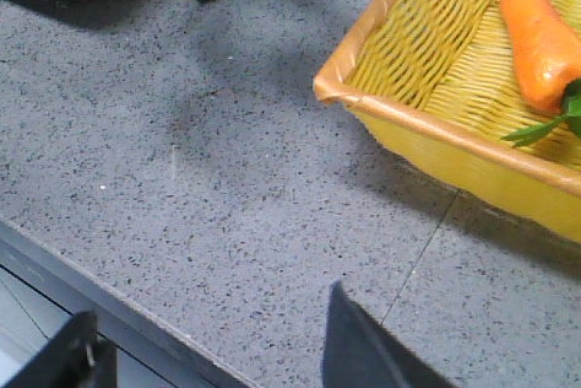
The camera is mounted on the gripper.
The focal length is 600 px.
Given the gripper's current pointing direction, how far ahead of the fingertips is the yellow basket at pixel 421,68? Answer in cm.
26.3 cm along the approach axis.
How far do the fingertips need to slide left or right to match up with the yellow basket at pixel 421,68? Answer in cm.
12.4 cm right.
